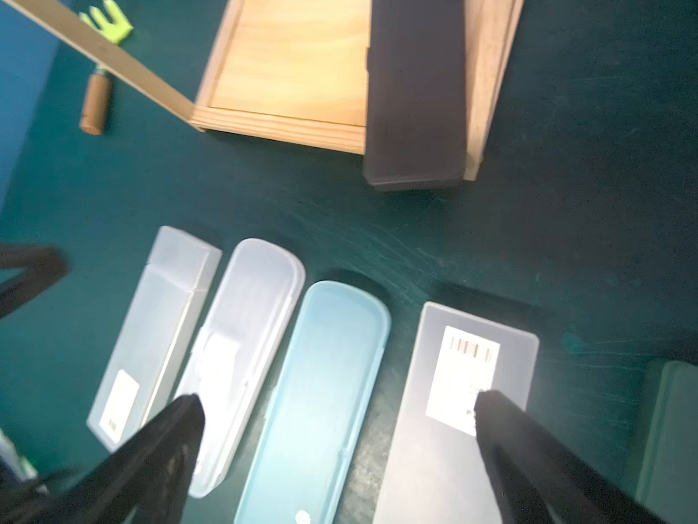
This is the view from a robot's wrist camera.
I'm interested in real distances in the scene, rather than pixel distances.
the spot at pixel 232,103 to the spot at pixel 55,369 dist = 39.1 centimeters
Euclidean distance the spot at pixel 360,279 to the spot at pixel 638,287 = 18.4 centimeters
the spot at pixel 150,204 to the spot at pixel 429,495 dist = 39.3 centimeters
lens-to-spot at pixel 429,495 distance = 20.1 centimeters
